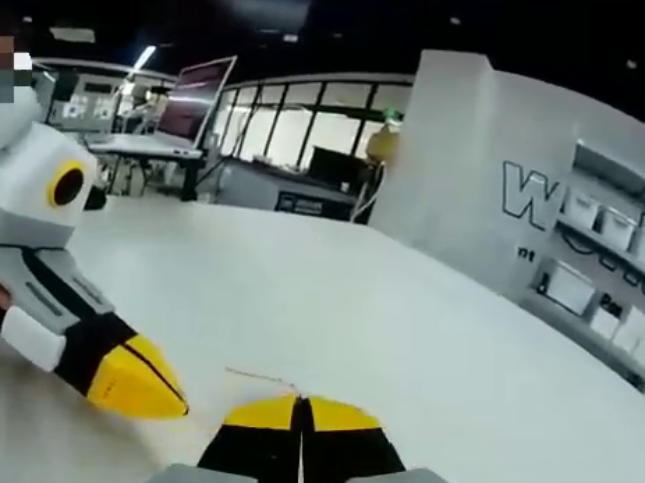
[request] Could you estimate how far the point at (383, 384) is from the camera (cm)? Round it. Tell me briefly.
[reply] I'd estimate 27 centimeters.
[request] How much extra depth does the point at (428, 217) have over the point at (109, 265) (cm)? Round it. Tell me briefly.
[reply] It's 234 centimeters deeper.
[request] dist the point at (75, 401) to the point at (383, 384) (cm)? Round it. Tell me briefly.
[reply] Approximately 28 centimeters.
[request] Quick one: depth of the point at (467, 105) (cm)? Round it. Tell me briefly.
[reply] About 235 centimeters from the camera.
